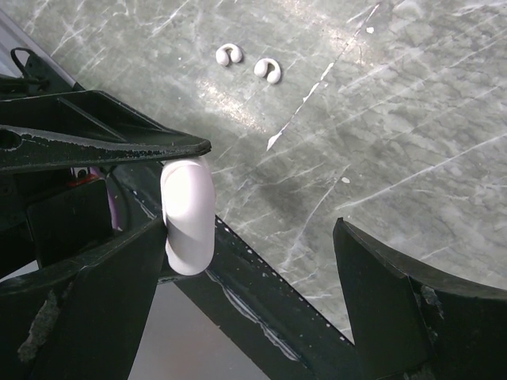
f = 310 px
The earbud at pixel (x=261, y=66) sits 22.1 cm from the gripper's fingertips.
